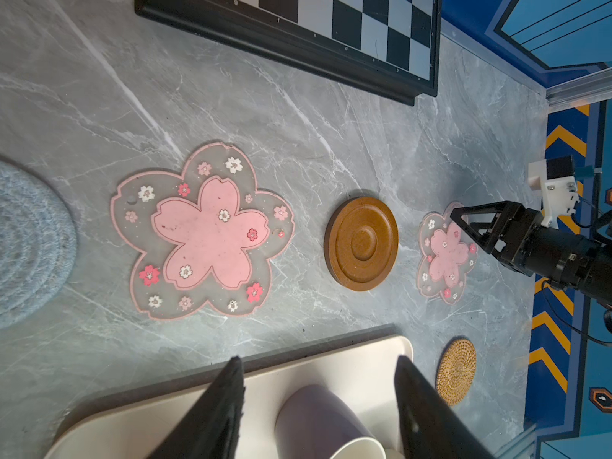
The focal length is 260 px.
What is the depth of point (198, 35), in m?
0.225
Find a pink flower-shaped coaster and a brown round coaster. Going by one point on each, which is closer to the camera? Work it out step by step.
Pink flower-shaped coaster: pixel (207, 228), depth ≈ 23.6 cm
Brown round coaster: pixel (360, 236), depth ≈ 32.0 cm
Comparison: 23.6 < 32.0
Answer: pink flower-shaped coaster
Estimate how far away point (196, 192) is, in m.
0.230
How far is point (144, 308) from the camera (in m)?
0.216
